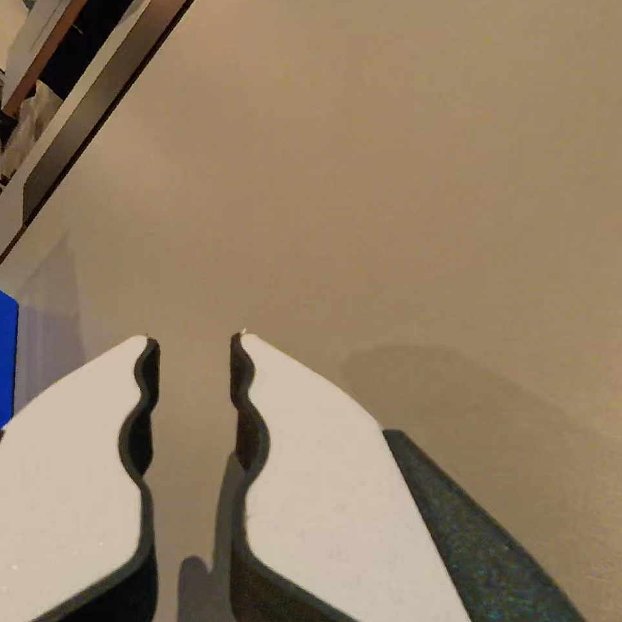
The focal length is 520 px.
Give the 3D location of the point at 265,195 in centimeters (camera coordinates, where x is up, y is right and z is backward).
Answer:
(4.8, -2.3, -23.5)

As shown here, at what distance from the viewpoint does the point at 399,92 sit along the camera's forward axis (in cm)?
21.3

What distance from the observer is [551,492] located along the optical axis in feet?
0.384

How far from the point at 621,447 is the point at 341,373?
0.231 ft

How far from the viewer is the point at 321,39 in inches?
10.54

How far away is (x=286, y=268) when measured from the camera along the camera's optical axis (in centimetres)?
20.3

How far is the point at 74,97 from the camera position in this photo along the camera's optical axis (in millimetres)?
544

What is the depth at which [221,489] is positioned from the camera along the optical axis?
6.54 inches

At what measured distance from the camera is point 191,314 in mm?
225

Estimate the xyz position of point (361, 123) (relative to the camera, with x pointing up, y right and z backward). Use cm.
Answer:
(6.8, 1.4, -21.8)

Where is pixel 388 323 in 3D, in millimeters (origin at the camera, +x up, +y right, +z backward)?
(-5, 20, -163)

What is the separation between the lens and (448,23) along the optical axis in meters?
0.215

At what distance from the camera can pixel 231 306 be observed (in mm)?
212
